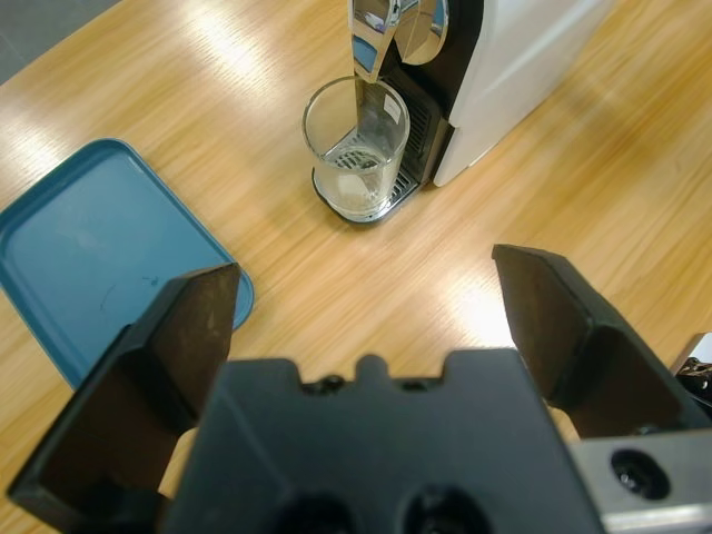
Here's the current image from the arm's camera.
What's the z-distance of pixel (592, 309) from the camera? 8cm.
Seen from the camera, which is farther off, pixel (116, 374) or pixel (90, 16)? Pixel (90, 16).
Does the camera see pixel (116, 474) at a greater distance than pixel (126, 114)? No.
Is pixel (451, 197) more distant from the camera than 17cm? Yes.
what depth is pixel (572, 368) at 8cm.
Estimate how far pixel (90, 16) lies from pixel (116, 474) in the physical scene. 193cm.
How far does pixel (592, 309) sit from pixel (126, 114)? 43cm.
